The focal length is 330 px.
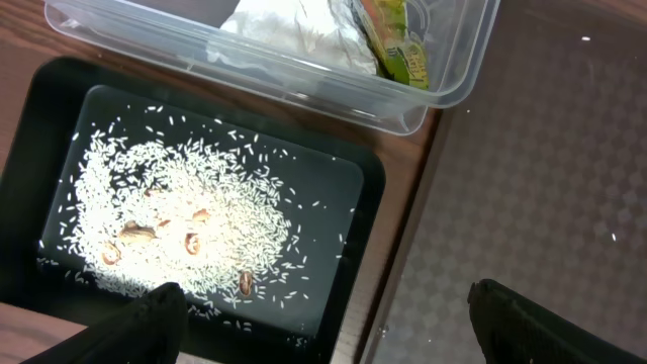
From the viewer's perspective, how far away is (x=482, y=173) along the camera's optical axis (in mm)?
292

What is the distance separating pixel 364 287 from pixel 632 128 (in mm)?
285

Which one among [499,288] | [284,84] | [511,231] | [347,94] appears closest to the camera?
[499,288]

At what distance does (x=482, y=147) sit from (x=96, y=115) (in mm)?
338

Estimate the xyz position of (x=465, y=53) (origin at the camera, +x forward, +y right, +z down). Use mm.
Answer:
(193, 82, -77)

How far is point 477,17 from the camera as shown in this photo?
0.637 ft

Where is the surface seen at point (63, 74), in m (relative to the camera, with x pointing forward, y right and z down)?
(0.249, -0.202, -0.083)

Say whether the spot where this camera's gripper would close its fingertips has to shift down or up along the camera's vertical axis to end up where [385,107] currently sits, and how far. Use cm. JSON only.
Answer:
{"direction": "up", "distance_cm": 9.1}

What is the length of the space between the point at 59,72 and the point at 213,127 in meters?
0.117

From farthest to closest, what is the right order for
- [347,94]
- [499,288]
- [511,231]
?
[511,231] > [347,94] > [499,288]

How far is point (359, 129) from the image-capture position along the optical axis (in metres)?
0.288

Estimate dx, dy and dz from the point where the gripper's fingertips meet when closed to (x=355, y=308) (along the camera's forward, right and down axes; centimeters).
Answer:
(19.4, 2.7, 7.7)

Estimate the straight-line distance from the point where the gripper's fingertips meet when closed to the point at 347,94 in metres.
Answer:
0.182

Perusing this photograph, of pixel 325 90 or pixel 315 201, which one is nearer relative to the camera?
pixel 325 90

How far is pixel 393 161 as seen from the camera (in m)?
0.290

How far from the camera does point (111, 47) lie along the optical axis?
0.909 feet

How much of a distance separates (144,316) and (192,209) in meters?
0.216

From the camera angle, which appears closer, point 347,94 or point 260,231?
point 347,94

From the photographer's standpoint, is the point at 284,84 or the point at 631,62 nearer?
the point at 284,84

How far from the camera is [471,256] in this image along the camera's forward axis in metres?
0.292

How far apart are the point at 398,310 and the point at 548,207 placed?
164mm

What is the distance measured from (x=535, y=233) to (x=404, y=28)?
213 millimetres

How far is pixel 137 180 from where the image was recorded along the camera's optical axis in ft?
0.916

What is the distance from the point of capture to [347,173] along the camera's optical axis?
11.31 inches

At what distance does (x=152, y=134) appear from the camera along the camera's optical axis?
0.280 meters

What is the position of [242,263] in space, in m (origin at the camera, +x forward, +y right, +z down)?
(0.283, -0.072, 0.069)

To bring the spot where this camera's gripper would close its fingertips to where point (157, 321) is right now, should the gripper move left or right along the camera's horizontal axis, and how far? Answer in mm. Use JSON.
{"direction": "left", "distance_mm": 41}
